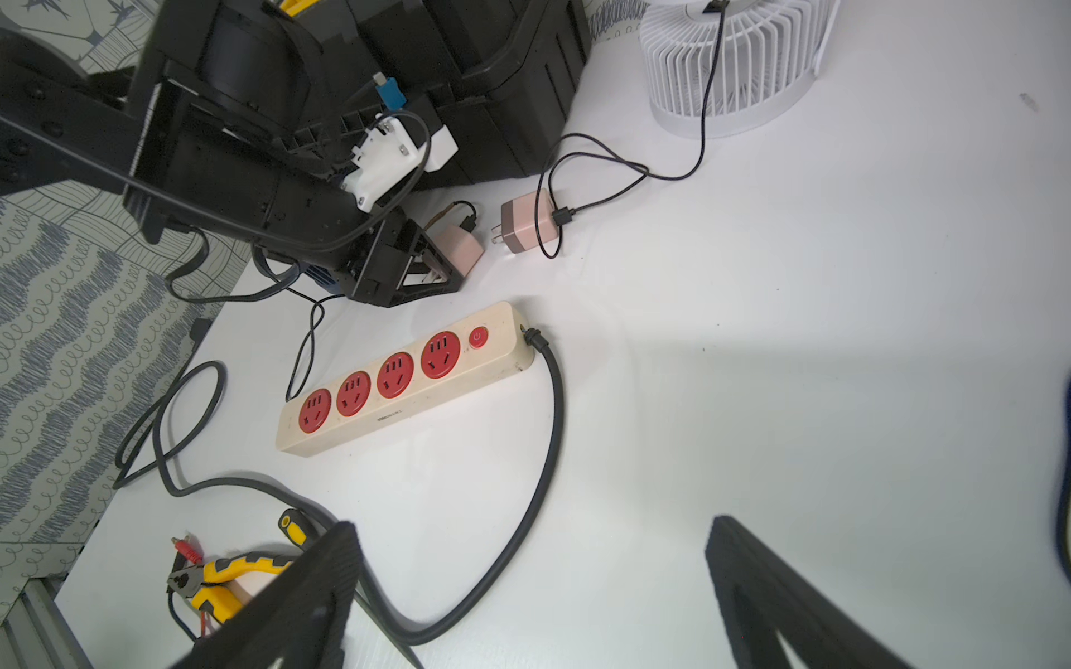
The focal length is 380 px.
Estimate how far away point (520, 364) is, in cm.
28.9
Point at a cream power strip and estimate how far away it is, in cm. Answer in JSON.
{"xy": [405, 379], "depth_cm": 30.3}
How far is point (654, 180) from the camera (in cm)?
32.4
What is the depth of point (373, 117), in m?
0.359
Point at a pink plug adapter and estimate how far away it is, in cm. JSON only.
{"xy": [461, 251], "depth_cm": 36.1}
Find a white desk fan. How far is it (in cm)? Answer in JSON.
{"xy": [736, 64], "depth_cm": 26.8}
